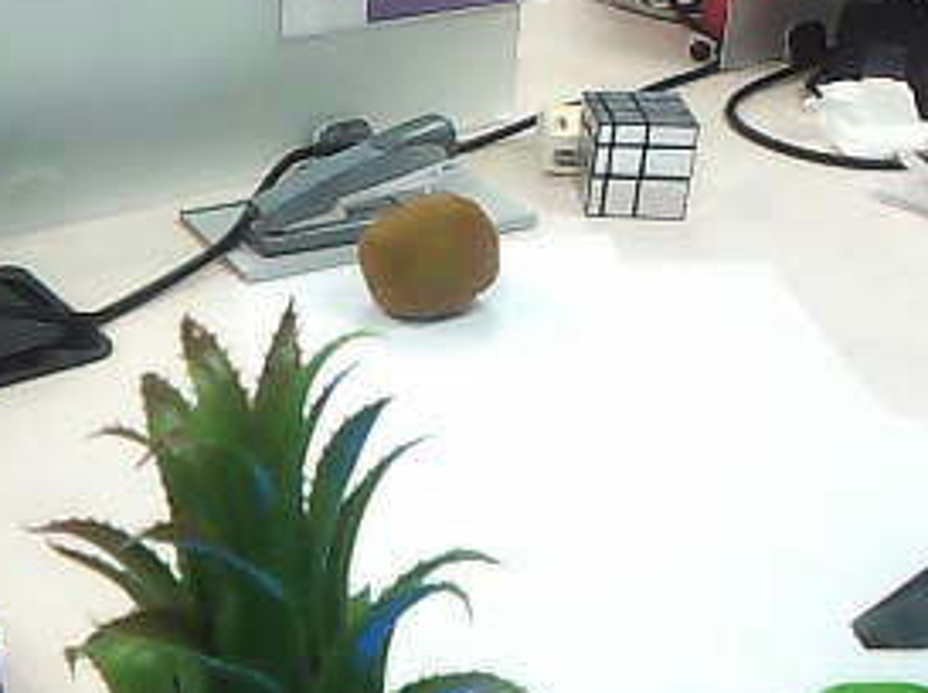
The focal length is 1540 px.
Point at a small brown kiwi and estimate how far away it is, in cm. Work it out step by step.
Position in the image: (430, 253)
Edges: (369, 288), (491, 227)
Size in the image = sqrt((491 - 369)^2 + (288 - 227)^2) = 136 px
Real size ≈ 6.6 cm
Depth = focal length * real size / size in the image = 1540 * 6.6 / 136 = 74.7 cm
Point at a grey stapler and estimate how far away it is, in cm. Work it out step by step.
Position in the image: (317, 208)
Edges: (247, 235), (455, 151)
Size in the image = sqrt((455 - 247)^2 + (235 - 151)^2) = 224 px
Real size ≈ 12.7 cm
Depth = focal length * real size / size in the image = 1540 * 12.7 / 224 = 87.3 cm
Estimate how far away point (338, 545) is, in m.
0.288
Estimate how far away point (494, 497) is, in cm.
62.7
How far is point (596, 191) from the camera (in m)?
0.884
